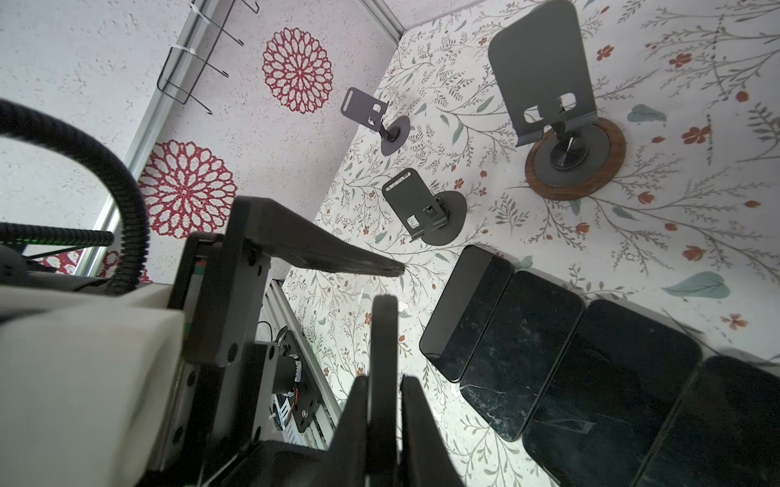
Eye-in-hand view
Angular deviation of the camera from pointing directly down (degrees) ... 49
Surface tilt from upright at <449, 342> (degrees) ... 86
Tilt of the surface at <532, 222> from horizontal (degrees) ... 0
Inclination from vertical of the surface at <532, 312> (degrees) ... 87
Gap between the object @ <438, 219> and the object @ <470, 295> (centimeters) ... 3.6
